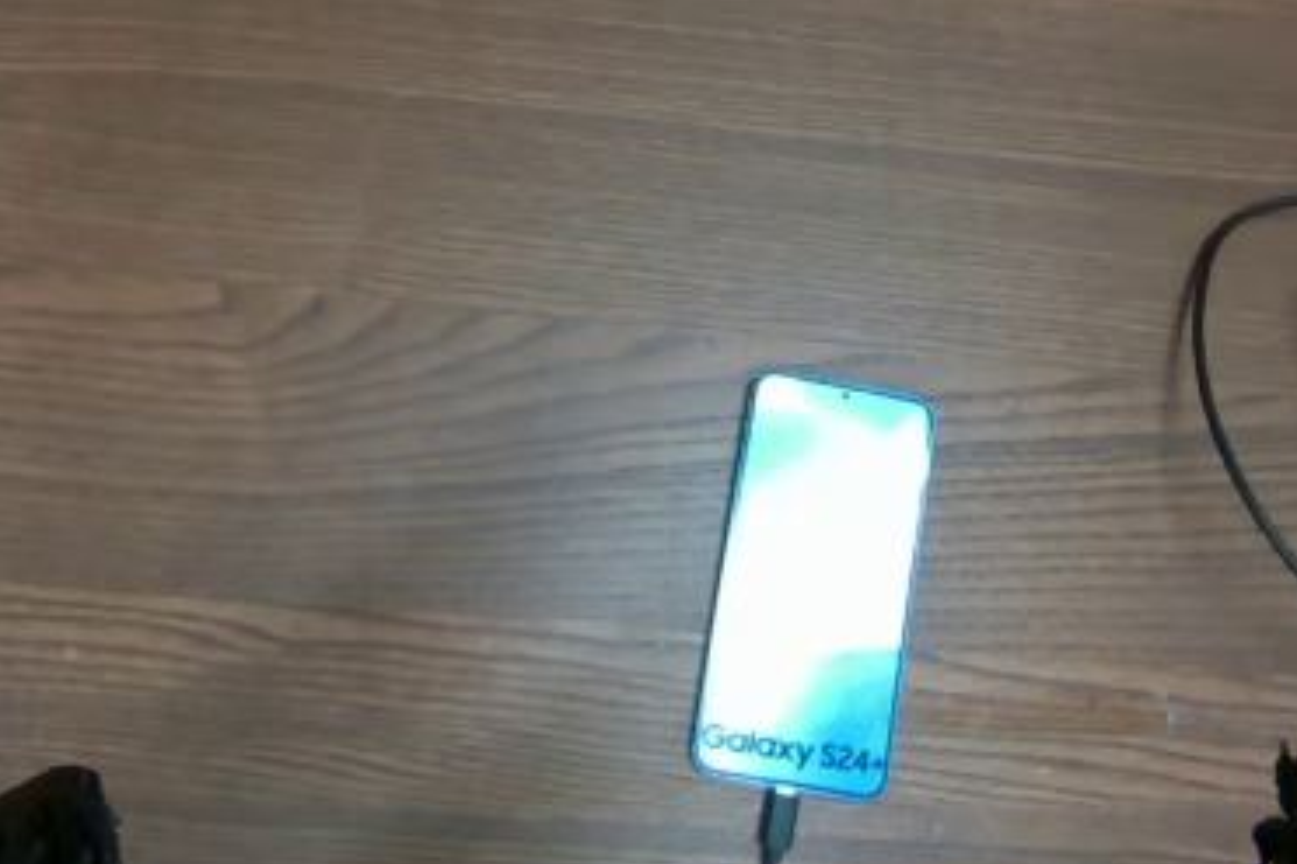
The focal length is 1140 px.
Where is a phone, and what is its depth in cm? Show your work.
Pixel: (798, 690)
Edge pixels: (786, 784), (848, 387)
Size in the image = sqrt((848 - 786)^2 + (784 - 387)^2) = 402 px
Actual size ≈ 15.6 cm
Distance = focal length * actual size / size in the image = 1140 * 15.6 / 402 = 44.2 cm
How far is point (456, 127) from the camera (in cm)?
47.0
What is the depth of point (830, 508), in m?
0.448
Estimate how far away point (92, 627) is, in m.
0.418
